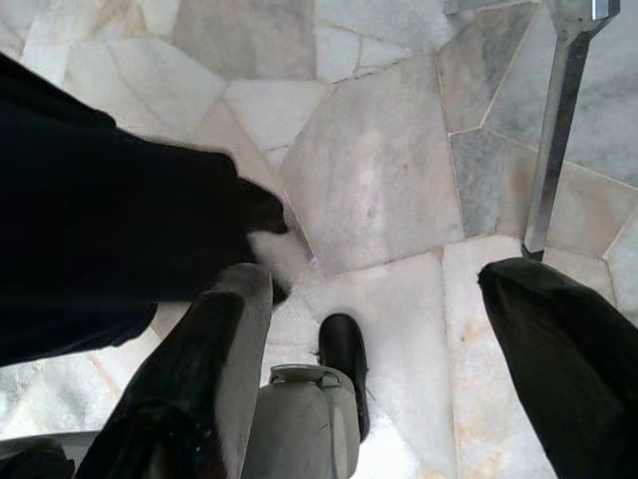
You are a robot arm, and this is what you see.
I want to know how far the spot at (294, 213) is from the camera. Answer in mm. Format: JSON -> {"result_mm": 654}
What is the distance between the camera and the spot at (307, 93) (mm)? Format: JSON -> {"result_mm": 662}
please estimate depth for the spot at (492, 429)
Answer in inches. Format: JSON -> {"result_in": 23.7}
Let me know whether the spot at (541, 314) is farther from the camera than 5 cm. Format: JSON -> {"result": true}
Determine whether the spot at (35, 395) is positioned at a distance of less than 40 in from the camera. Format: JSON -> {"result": true}
